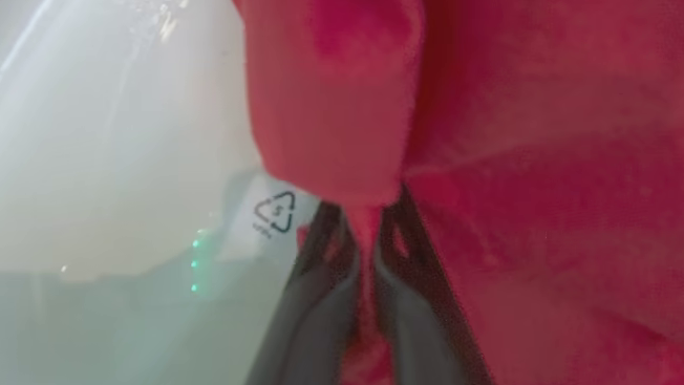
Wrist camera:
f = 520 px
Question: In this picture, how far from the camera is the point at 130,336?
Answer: Looks like 13.3 cm.

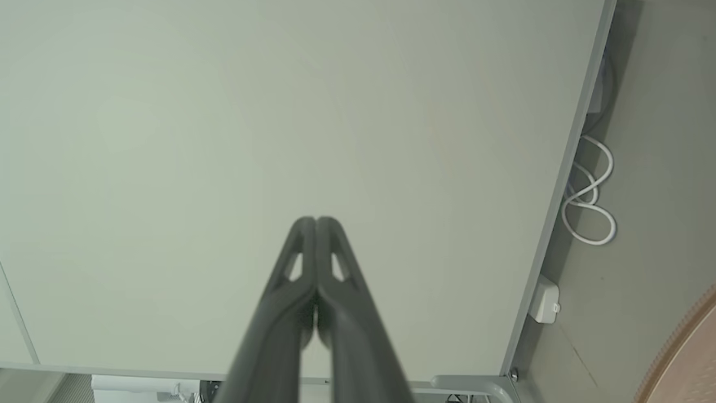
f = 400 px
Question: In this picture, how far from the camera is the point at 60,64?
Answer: Looks like 62.9 cm.

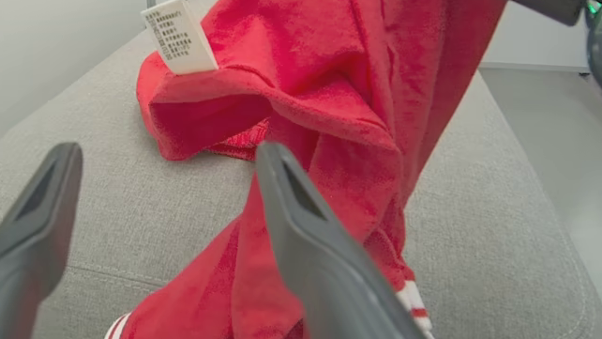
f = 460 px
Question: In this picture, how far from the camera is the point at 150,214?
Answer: Looks like 34.0 cm.

